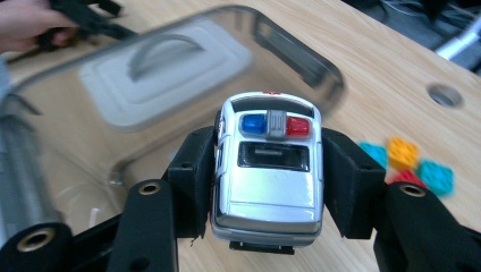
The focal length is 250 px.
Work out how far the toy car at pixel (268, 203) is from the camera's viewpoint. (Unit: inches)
roughly 3.2 inches

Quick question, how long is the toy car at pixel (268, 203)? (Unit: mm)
roughly 60 millimeters

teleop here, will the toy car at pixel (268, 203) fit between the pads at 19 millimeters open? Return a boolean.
false

